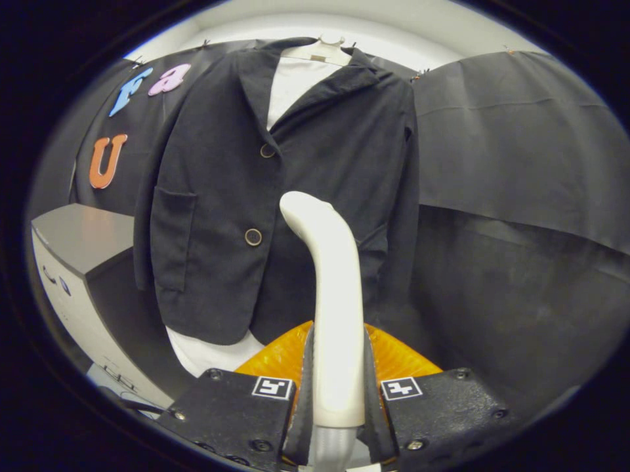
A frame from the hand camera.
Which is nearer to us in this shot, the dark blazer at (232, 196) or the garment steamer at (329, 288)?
the garment steamer

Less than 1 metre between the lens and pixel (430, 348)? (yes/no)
yes

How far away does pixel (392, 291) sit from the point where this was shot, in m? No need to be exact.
around 0.33 metres

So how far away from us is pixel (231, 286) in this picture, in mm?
around 264 millimetres

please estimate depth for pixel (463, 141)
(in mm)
around 396 millimetres

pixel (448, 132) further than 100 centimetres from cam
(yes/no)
no

